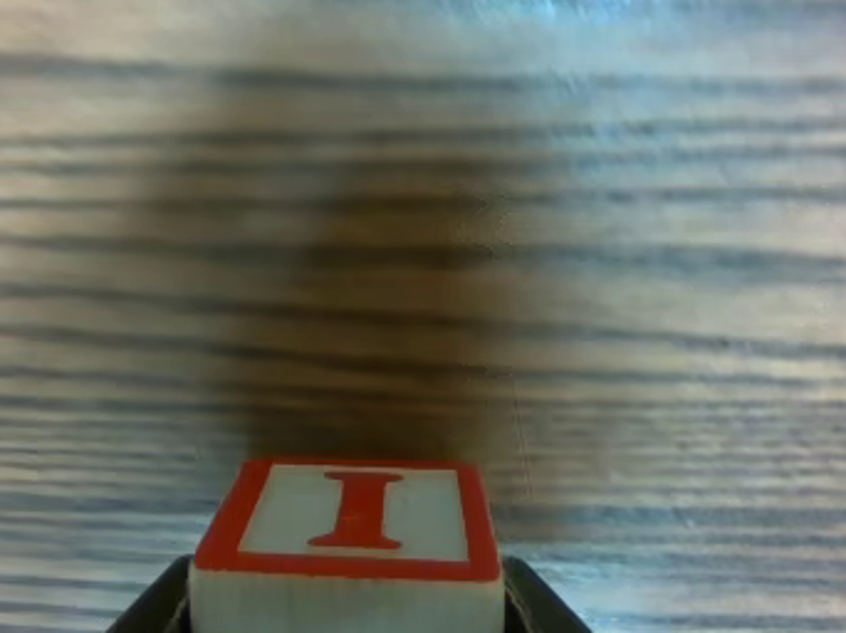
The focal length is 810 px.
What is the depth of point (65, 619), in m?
0.12
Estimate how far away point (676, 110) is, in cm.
9.8
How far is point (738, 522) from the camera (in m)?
0.11
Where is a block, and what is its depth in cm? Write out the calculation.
Pixel: (345, 572)
Opposite edges: (191, 608), (503, 608)
Size in pixels = 503 - 191 = 312 px
Actual size ≈ 3.0 cm
Distance from the camera = focal length * actual size / size in pixels = 810 * 3.0 / 312 = 7.8 cm
